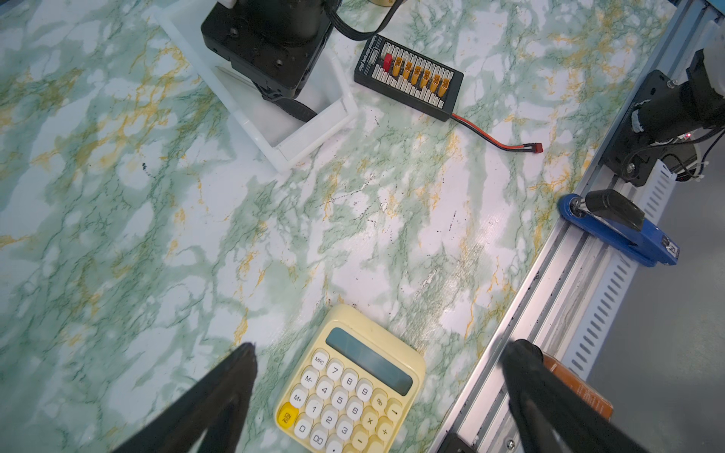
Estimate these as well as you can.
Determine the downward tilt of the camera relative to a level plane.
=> ~82°.
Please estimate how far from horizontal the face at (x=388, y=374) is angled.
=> ~5°.
